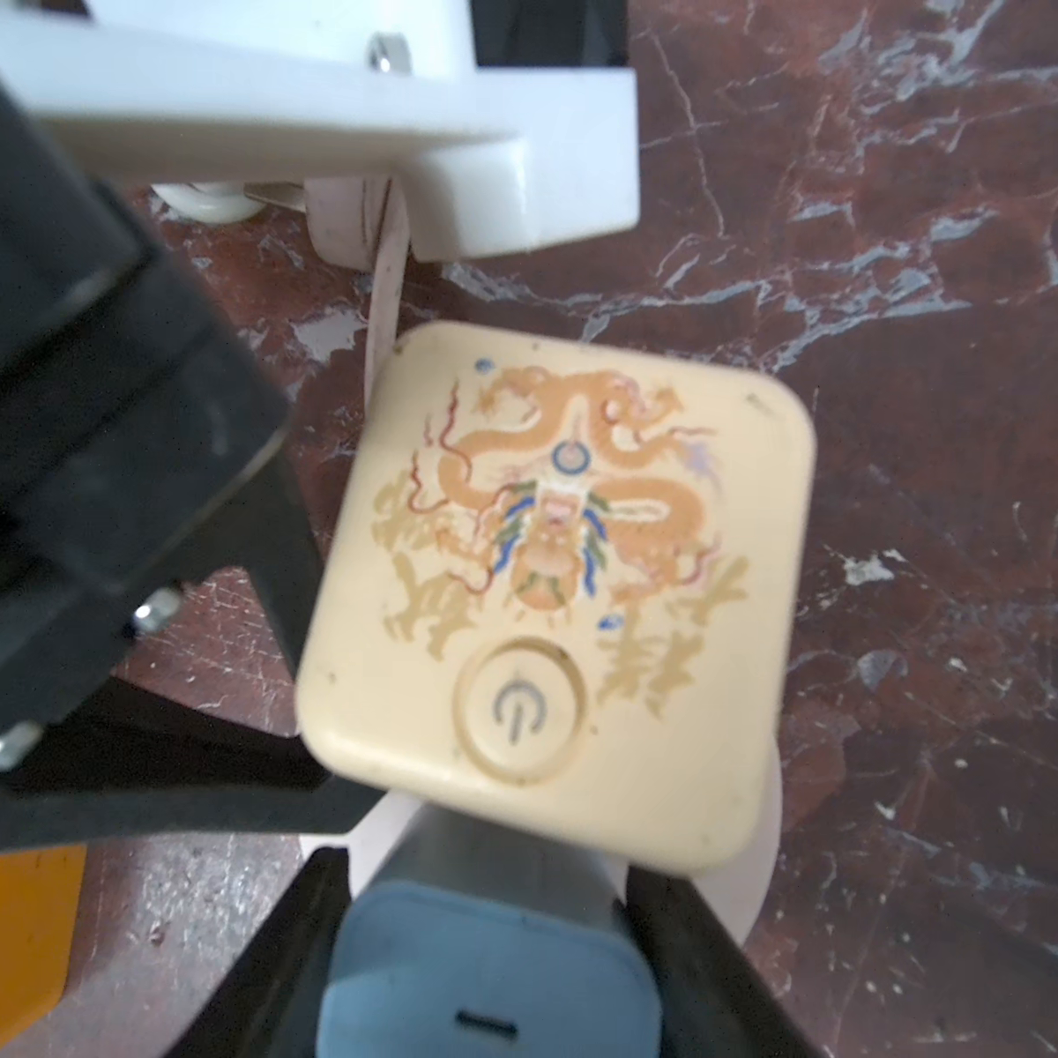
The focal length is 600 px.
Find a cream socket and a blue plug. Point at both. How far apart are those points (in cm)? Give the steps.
Cream socket: pixel (563, 568), depth ~ 7.5 cm
Blue plug: pixel (481, 981), depth ~ 7.4 cm
Offset across the image ~ 4.9 cm
Depth offset = 7.5 - 7.4 = 0.1 cm
Total distance = sqrt(offset across the image**2 + depth offset**2) = sqrt(4.9**2 + 0.1**2) = 4.9 cm
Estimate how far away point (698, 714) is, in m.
0.071
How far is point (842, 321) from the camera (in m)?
0.161
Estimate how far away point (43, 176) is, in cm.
3.5
